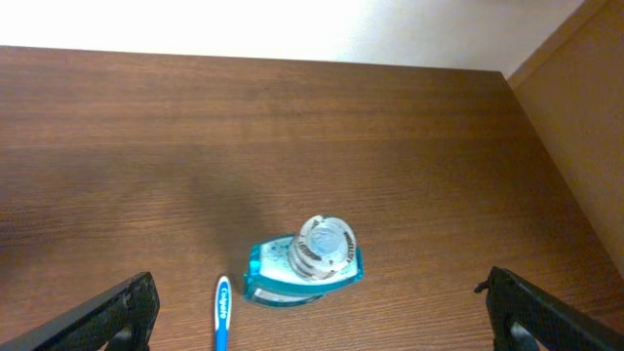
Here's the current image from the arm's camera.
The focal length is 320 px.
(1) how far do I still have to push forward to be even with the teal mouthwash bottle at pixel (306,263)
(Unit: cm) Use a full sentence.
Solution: Counting only the direction the gripper points, the teal mouthwash bottle at pixel (306,263) is ahead of the jaw tips by 6.5 centimeters.
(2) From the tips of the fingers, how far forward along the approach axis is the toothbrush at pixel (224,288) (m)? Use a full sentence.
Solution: Moving straight along its axis, the tool tip reaches the level of the toothbrush at pixel (224,288) after 0.153 meters.
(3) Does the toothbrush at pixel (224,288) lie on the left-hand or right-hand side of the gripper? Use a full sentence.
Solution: With the gripper as reference, the toothbrush at pixel (224,288) sits to the left.
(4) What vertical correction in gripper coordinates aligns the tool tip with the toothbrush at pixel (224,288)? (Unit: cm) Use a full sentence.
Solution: The TCP, moving up or down in the tool frame to center on the toothbrush at pixel (224,288), needs to go 14.9 centimeters down.
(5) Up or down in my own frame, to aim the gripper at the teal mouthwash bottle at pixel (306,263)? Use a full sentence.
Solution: For pointing at the teal mouthwash bottle at pixel (306,263), the required vertical shift in the gripper's own frame is down.
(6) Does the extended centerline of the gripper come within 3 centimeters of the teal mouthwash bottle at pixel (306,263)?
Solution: No
